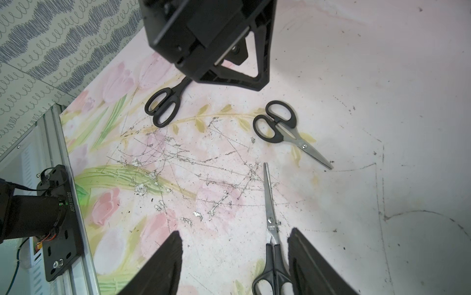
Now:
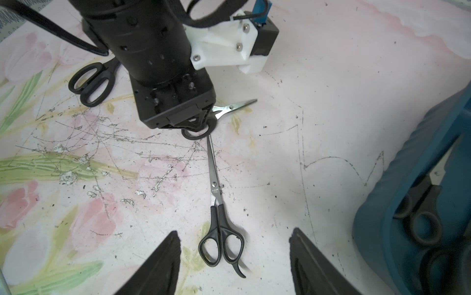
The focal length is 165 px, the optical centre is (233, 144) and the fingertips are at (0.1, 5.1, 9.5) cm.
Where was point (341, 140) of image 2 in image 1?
[442, 190]
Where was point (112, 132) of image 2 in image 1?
[176, 152]
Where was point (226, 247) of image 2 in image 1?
[282, 293]
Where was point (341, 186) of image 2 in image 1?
[442, 254]
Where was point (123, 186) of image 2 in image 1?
[183, 205]
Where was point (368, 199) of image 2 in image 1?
out of view
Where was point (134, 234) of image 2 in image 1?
[190, 254]
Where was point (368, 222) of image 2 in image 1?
out of view
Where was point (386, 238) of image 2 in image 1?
out of view
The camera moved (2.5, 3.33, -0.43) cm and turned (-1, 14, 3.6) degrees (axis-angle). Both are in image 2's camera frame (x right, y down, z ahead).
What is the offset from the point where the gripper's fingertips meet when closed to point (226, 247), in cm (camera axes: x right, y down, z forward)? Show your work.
Same point in image 1: (282, 293)
Lens distortion: small
Corrected for the turn = (282, 293) rotated by (1, -14, -3.6) degrees = (248, 279)
Parallax in y = 279 - 247 = 32 px
Pixels from centre = 279 - 144 = 135 px
Depth = (focal length * move down - pixels from centre * move ahead) / parallax = (165 * 3.33 - 135 * (-0.43)) / 32 = (549.45 - (-58.05)) / 32 = 607.5 / 32 = 19.0 cm
Right of the camera: about -0.7 cm
Down from the camera: about 11.0 cm
Offset = (right, down, depth) - fingertips = (-0.7, 11.0, 19.0) - (0.1, 5.1, 9.5) = (-0.8, 5.9, 9.5) cm
Between the fingers? no
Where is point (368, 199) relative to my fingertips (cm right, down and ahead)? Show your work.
Same point in image 1: out of view, so can't triangulate
Depth: about 18.6 cm
Right of the camera: about 15.3 cm
Down from the camera: about 5.8 cm
Offset = (right, down, depth) - fingertips = (15.3, 5.8, 18.6) - (0.1, 5.1, 9.5) = (15.2, 0.7, 9.1) cm
Between the fingers? no
